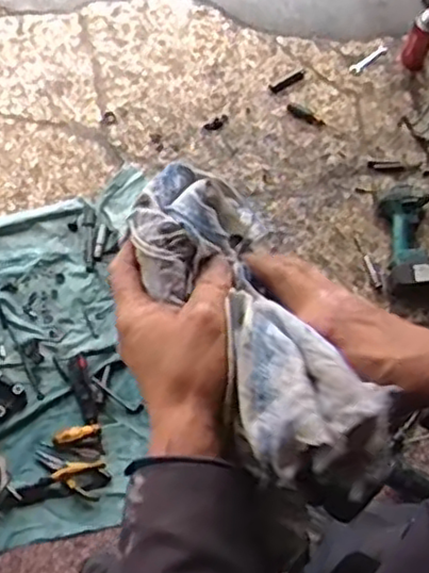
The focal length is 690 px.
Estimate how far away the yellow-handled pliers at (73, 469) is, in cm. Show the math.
Edge pixels: (36, 460), (110, 473)
Physical size parallel to the image plane ≈ 14.7 cm
Size in pixels = √((110 - 36)² + (473 - 460)²) = 75 px
Distance from the camera = focal length · physical size / size in pixels = 690 · 14.7 / 75 = 135.2 cm
